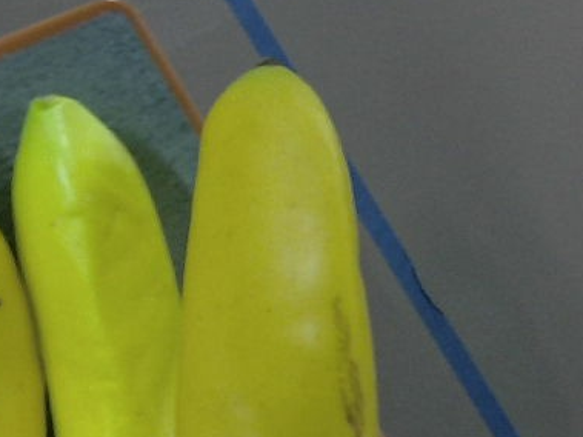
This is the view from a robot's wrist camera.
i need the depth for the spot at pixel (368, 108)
around 31.0 cm

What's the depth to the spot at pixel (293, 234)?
around 14.2 cm

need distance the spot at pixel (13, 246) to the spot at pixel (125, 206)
around 3.7 cm

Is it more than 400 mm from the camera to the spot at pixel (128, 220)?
no

